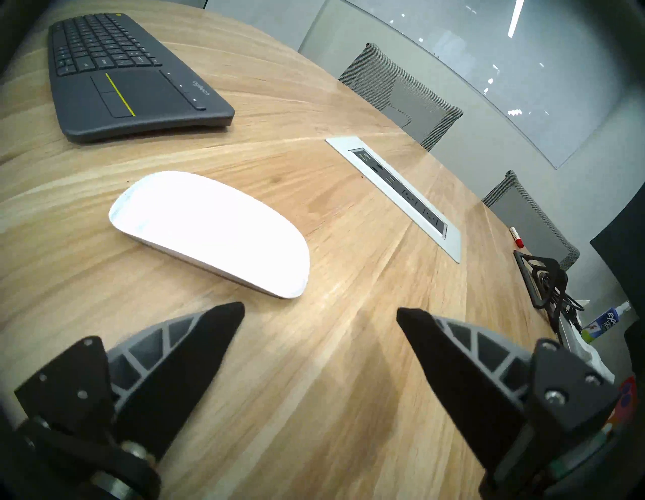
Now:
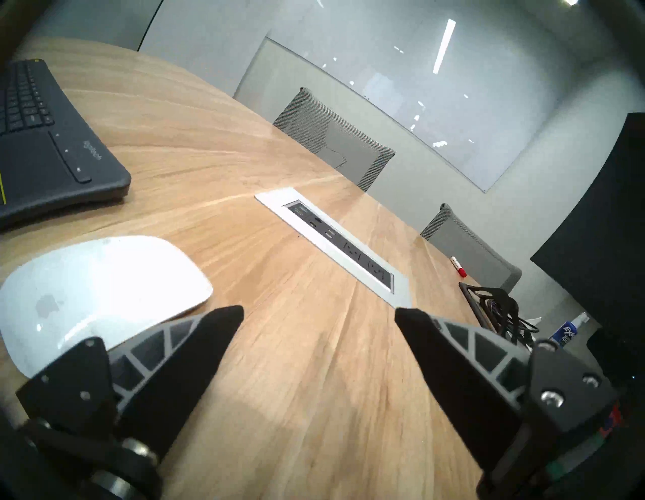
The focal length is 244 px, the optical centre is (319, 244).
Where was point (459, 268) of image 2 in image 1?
[516, 239]
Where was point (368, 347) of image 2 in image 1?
[415, 270]
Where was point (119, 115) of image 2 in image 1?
[207, 65]
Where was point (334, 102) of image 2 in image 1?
[401, 59]
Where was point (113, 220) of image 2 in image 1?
[219, 143]
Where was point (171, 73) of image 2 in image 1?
[242, 30]
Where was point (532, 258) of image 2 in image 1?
[592, 242]
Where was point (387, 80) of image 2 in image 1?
[459, 38]
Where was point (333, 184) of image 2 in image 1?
[396, 140]
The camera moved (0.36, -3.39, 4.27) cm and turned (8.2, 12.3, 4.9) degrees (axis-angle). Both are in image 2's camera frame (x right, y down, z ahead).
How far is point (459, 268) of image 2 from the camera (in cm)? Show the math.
In image 1: (516, 239)
Lens distortion: too large to triangulate
Depth ≈ 76.3 cm
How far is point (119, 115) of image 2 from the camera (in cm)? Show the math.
In image 1: (207, 65)
Lens distortion: too large to triangulate
Depth ≈ 25.5 cm
